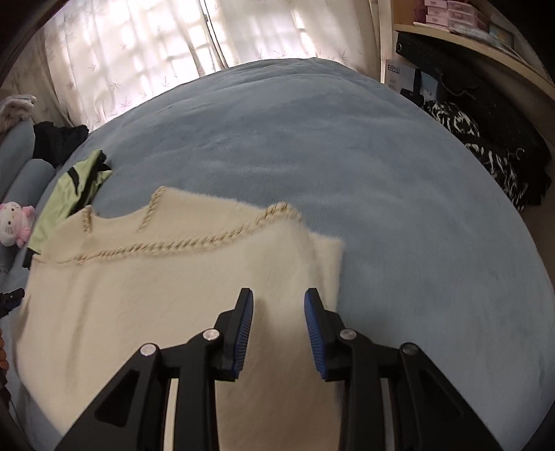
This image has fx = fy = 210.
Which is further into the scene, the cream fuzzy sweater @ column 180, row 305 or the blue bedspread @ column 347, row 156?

The blue bedspread

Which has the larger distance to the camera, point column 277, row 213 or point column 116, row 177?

Point column 116, row 177

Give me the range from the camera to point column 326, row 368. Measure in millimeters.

64 mm

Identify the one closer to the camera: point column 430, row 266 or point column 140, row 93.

Point column 430, row 266

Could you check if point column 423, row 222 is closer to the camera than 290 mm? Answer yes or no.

Yes

